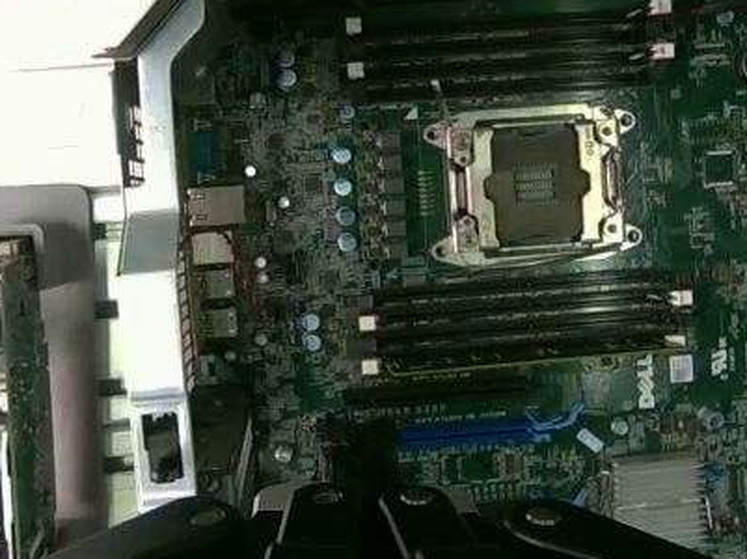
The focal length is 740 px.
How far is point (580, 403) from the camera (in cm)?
34.2
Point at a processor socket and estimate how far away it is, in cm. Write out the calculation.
Location: (533, 174)
Edges: (447, 191), (620, 180)
Size in the image = √((620 - 447)² + (191 - 180)²) = 173 px
Real size ≈ 8.2 cm
Distance from the camera = focal length × real size / size in the image = 740 × 8.2 / 173 = 35.1 cm
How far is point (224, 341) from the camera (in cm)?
34.1
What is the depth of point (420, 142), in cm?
34.7
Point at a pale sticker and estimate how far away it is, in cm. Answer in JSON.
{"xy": [679, 362], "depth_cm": 35.3}
